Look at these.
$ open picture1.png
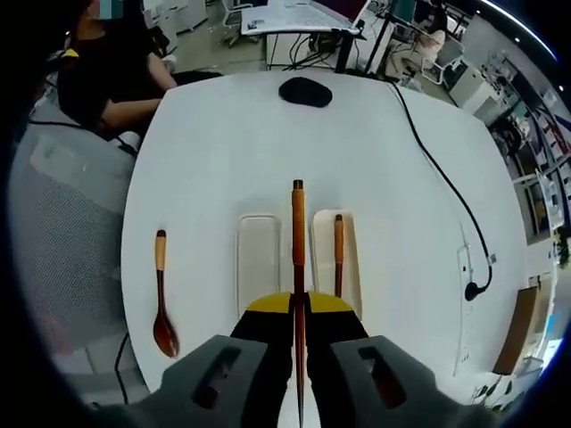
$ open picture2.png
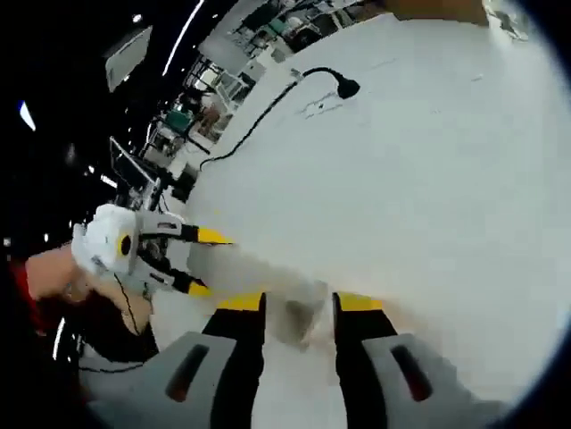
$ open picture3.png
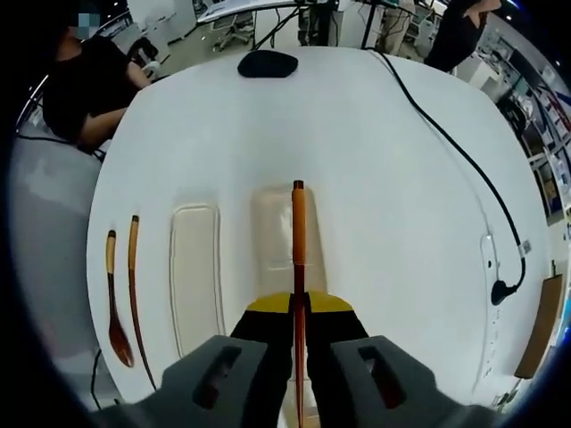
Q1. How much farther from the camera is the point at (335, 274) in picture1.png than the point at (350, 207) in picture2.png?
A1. 0.044 metres

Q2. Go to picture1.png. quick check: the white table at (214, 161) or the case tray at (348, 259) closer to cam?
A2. the case tray

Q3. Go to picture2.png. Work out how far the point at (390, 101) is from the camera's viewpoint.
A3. 0.186 metres

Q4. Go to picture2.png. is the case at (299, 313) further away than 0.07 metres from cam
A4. yes

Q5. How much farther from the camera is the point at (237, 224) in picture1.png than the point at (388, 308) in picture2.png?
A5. 0.123 metres

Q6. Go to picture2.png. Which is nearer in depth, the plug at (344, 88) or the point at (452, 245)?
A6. the point at (452, 245)

